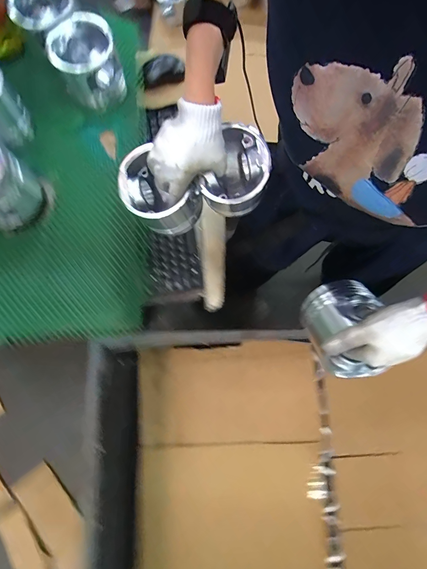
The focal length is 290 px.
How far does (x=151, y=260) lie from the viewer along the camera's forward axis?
2.014ft

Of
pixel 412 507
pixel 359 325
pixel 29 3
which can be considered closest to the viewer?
pixel 359 325

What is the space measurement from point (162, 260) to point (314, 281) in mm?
921

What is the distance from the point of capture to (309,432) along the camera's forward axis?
79.6 centimetres

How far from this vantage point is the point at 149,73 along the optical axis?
648mm

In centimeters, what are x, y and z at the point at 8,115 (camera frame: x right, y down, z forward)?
(-36.0, -29.6, 51.4)

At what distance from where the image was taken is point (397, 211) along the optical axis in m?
0.238

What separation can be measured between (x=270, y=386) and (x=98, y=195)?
679 mm

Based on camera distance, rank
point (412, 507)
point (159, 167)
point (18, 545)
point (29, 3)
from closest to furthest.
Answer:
point (159, 167)
point (29, 3)
point (412, 507)
point (18, 545)

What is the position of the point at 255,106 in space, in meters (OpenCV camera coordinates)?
(0.090, -0.381, 0.625)

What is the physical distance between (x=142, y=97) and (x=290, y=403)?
856 mm

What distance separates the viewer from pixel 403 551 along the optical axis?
737mm

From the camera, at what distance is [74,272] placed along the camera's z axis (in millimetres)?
568

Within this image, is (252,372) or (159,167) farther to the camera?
(252,372)

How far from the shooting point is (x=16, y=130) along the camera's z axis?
21.32 inches

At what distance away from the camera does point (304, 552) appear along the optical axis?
760 millimetres

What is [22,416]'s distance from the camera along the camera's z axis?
129.0 cm

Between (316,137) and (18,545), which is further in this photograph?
(18,545)

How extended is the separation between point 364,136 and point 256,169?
209 millimetres

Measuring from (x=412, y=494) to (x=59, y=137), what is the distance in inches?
47.65

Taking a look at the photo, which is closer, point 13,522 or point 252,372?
point 252,372

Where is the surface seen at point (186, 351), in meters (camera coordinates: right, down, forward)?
(-0.078, 0.197, 0.855)

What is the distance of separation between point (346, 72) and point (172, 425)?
2.761 feet
